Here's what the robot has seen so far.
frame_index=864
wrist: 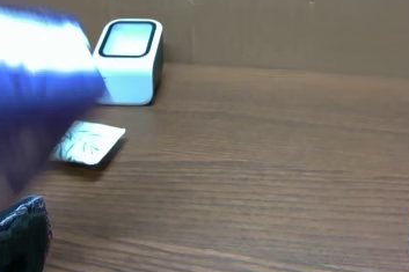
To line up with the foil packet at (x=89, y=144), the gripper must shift left.
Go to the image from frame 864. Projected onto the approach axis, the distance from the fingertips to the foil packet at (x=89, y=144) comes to ten inches.
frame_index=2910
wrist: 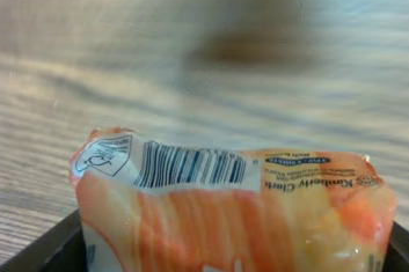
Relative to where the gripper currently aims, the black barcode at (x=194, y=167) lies zero inches left and one inch up.
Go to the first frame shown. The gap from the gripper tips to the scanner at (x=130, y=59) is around seventeen inches.
